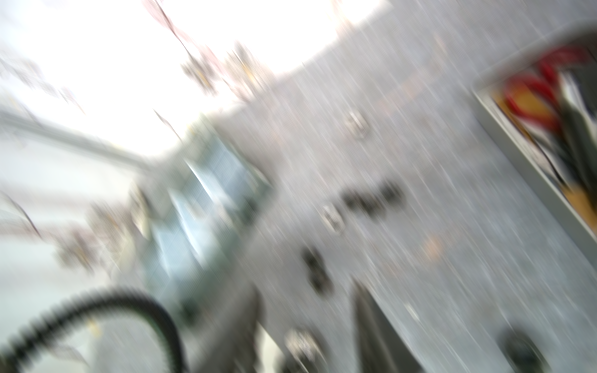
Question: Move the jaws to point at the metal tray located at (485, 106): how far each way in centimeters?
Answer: right 15.9 cm, then up 5.7 cm

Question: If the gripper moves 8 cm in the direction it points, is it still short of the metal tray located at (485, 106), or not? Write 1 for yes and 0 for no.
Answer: 1

